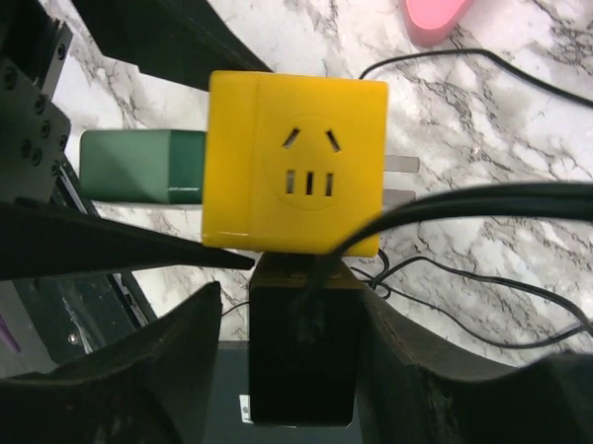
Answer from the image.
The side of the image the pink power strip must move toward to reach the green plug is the left.
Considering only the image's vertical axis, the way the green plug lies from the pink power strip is down.
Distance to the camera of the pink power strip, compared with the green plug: farther.
